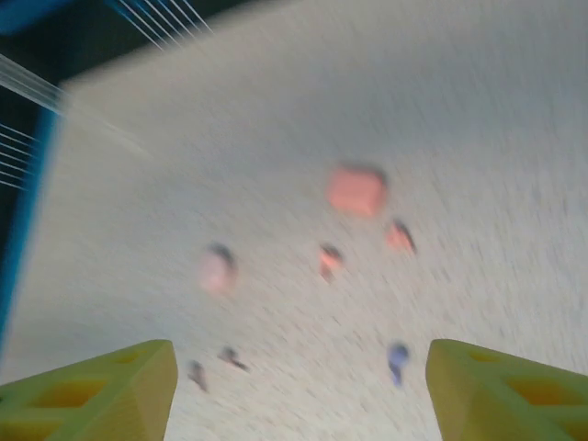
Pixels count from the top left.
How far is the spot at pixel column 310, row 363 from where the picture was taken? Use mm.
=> ~361 millimetres
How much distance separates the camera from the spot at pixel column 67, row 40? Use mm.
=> ~636 millimetres
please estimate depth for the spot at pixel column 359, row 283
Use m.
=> ~0.359 metres
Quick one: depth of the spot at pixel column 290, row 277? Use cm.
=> ~39.6 centimetres
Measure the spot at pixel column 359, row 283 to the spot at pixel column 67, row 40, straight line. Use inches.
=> ~26.4 inches
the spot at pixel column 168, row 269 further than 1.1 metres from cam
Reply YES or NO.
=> NO
